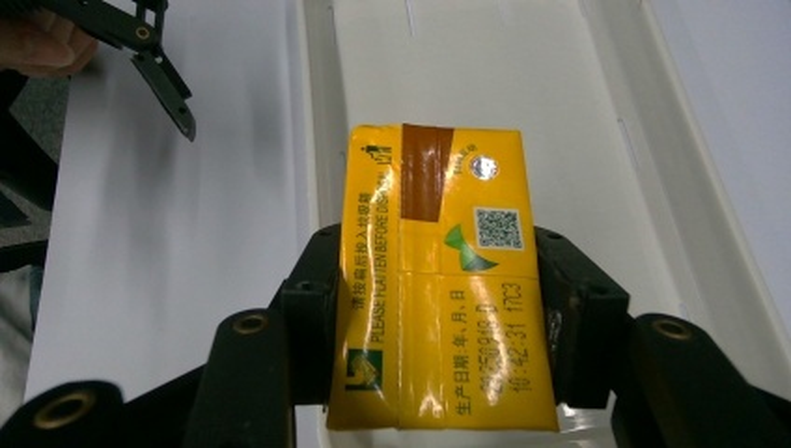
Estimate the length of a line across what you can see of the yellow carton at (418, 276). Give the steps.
Real size ~ 3.9 cm
Edge pixels: (341, 276), (535, 278)
Size in the image = sqrt((535 - 341)**2 + (278 - 276)**2) = 194 px
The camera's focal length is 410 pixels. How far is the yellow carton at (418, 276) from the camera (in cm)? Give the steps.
Distance = focal length * real size / size in the image = 410 * 3.9 / 194 = 8.2 cm
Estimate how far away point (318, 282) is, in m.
0.074
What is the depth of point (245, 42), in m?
0.288
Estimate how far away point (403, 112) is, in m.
0.262
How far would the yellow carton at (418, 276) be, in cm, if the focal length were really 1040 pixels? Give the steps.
Distance = focal length * real size / size in the image = 1040 * 3.9 / 194 = 20.9 cm
